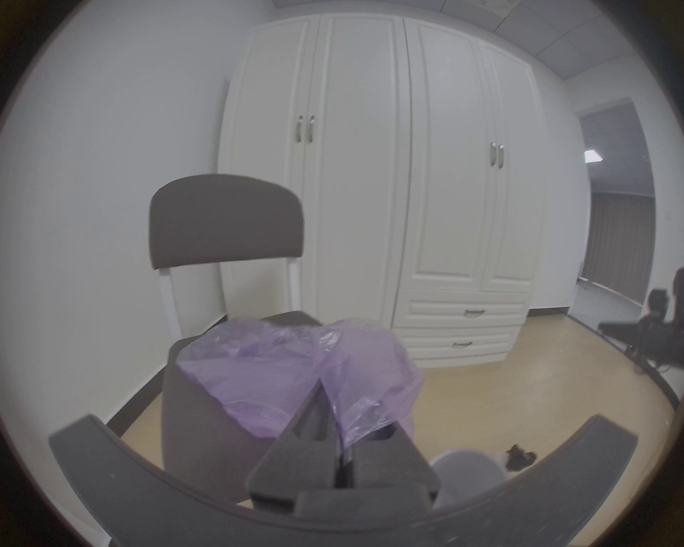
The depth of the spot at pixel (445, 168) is 59.5 cm.
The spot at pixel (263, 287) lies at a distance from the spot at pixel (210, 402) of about 60.1 cm.
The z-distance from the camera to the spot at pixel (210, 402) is 20.4 cm.
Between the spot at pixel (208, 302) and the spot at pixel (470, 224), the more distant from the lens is the spot at pixel (208, 302).
